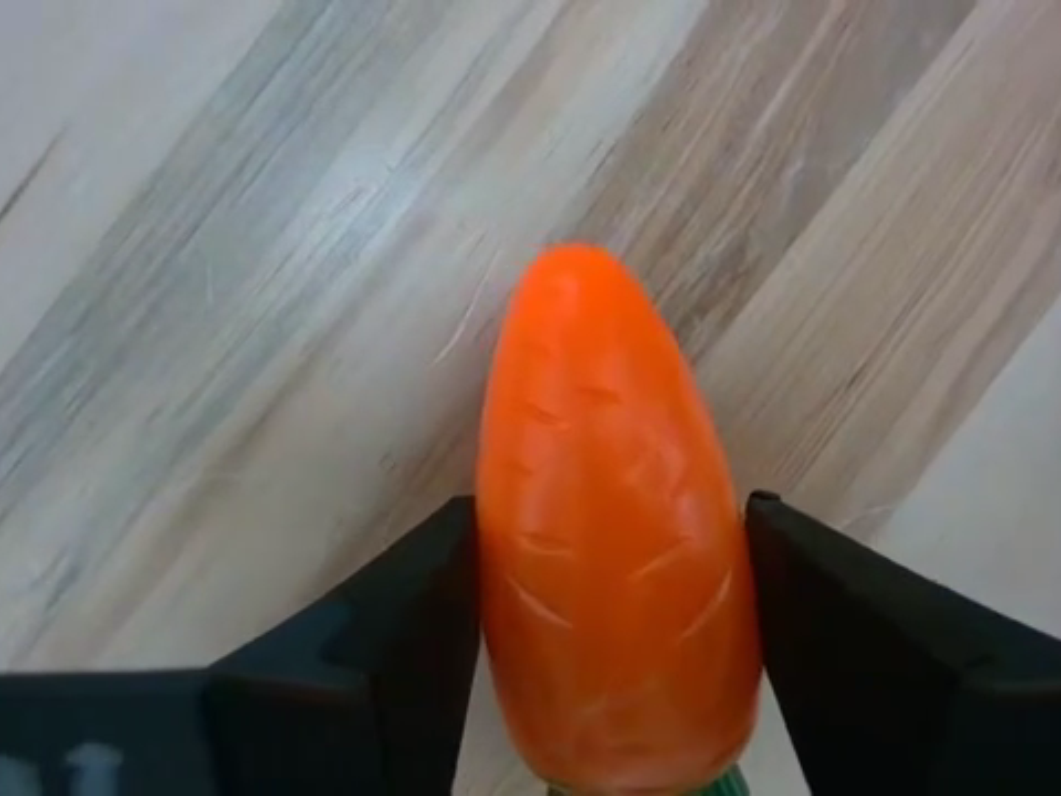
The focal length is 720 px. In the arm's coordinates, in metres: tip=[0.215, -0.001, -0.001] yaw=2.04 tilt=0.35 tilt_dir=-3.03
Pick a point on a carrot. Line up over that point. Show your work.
Carrot: pixel (613, 551)
Going straight down, the gripper lands at: (610, 530)
Gap right in the image ≈ -0.004 m
Gap up in the image ≈ 0.002 m
Image right, in the arm's axes = (cos(yaw), sin(yaw)) = (cos(2.04), sin(2.04)) = (-0.452, 0.892)
Image up, in the arm's axes = (-sin(yaw), cos(yaw)) = (-0.892, -0.452)
Move = gap right × image right + gap up × image up = -0.004 × (-0.452, 0.892) + 0.002 × (-0.892, -0.452) = (0.000, -0.004) m
Goal = tip + move = (0.215, -0.001) + (0.000, -0.004) = (0.215, -0.005) m
Distance to move = √(0.000² + (-0.004)²) = 0.004 m
Lined up to begin with (within 0.02 m)? 0.004 < 0.02, so yes
